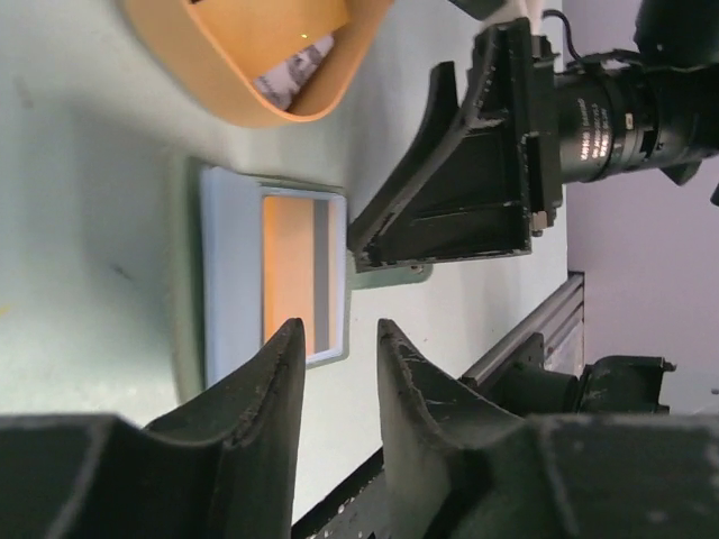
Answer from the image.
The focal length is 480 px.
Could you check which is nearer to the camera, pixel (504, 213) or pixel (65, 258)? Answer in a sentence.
Pixel (65, 258) is nearer the lens.
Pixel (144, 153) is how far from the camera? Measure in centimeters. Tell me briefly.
19.5 cm or so.
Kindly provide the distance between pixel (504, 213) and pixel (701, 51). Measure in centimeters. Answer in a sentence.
I'd say 11.3 cm.
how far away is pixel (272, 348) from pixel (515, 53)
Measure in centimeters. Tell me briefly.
16.5 cm or so.
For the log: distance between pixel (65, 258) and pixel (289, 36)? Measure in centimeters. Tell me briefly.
Approximately 13.5 cm.
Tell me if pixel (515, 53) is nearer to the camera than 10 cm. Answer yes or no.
no
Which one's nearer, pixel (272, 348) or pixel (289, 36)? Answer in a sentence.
It's pixel (272, 348).
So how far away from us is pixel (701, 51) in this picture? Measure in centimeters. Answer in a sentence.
I'd say 22.1 cm.
